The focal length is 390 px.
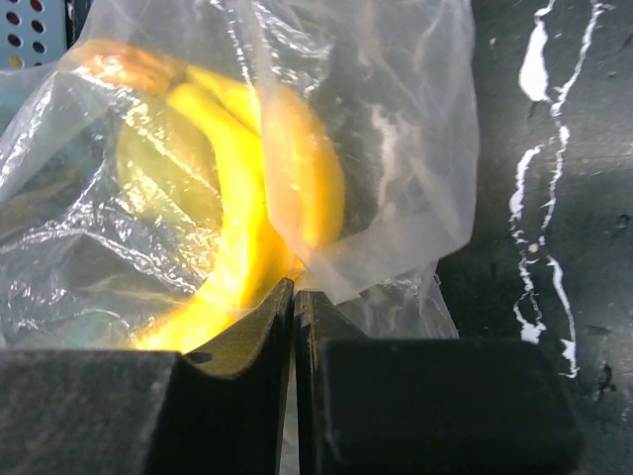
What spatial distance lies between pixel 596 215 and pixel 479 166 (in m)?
0.04

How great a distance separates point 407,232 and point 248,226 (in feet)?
0.23

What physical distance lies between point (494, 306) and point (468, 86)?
0.286 feet

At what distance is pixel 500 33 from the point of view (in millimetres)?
141

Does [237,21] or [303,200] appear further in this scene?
[237,21]

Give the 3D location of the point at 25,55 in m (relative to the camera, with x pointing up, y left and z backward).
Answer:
(0.137, 0.216, -0.285)

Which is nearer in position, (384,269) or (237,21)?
(384,269)

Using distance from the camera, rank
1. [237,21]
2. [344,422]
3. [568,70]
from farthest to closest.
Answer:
[237,21] → [568,70] → [344,422]

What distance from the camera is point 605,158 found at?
0.419 ft

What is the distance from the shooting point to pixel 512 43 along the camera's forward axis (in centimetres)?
14.0

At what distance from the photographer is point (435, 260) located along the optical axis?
170 millimetres

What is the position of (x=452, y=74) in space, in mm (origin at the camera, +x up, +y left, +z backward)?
(68, -56, -159)

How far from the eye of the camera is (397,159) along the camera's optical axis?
0.584ft

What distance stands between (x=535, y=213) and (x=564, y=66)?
1.99 inches

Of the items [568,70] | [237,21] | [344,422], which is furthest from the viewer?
[237,21]

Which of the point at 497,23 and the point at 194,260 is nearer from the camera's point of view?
the point at 497,23

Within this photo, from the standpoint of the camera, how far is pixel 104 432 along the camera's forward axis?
3.2cm

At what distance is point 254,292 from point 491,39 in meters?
0.13

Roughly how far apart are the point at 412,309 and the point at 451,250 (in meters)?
0.03

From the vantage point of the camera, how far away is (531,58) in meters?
0.14

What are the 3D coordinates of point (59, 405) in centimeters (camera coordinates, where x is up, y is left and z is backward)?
(-1.4, 2.3, -3.4)

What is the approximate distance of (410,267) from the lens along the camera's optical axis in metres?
0.17

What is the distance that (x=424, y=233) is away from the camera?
173 millimetres
